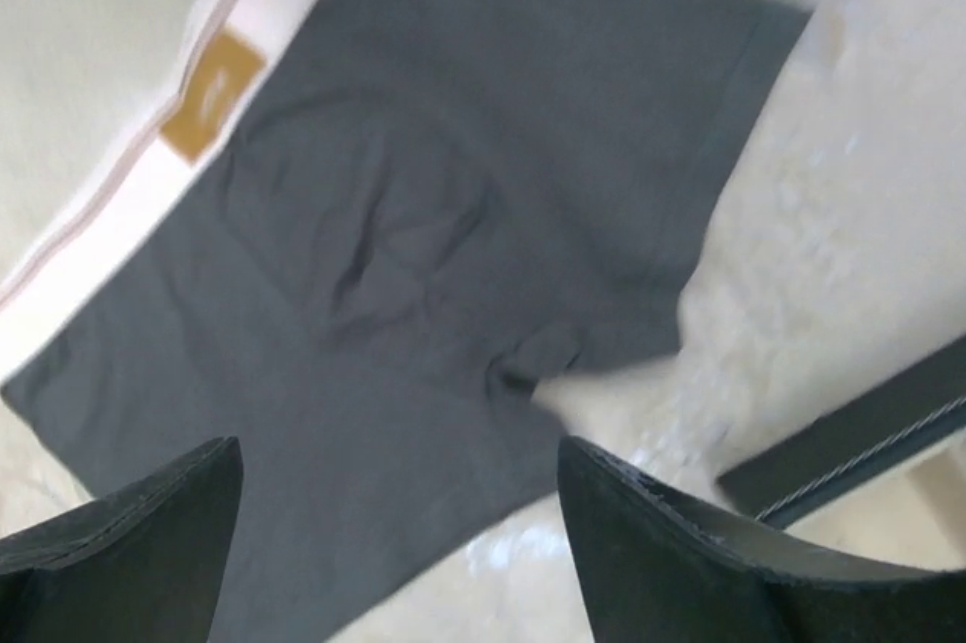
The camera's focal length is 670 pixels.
**In this wrist-cam shot, is the grey fabric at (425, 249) on the left or the right side of the fingers?**
right

**Where along the depth axis is the grey fabric, counting from the camera?**
roughly 27.6 centimetres

